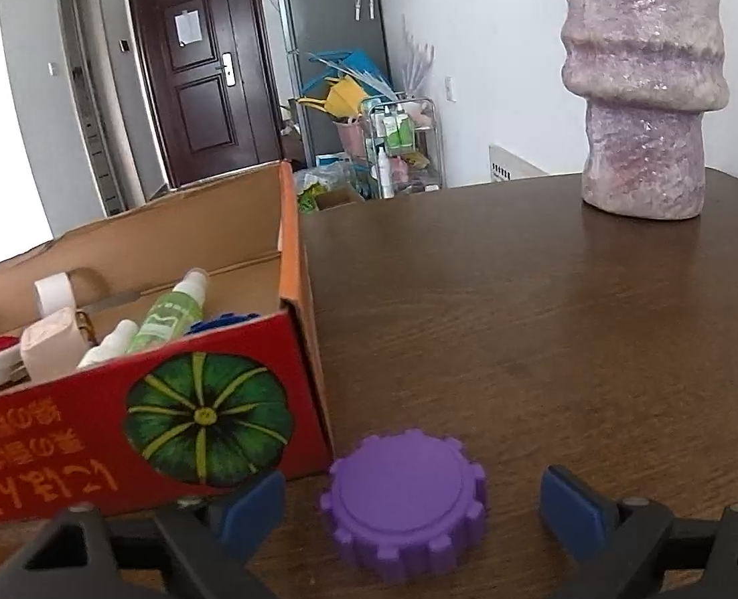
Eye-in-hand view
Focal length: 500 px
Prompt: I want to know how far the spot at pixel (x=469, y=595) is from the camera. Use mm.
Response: 126 millimeters

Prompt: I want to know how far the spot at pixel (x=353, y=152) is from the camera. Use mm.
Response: 2543 millimeters

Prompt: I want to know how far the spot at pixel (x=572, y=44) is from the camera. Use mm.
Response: 329 millimeters

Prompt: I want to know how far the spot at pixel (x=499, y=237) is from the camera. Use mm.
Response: 350 millimeters

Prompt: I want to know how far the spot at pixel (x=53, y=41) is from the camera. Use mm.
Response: 2405 millimeters

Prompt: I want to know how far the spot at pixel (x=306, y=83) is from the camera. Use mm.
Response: 2620 millimeters

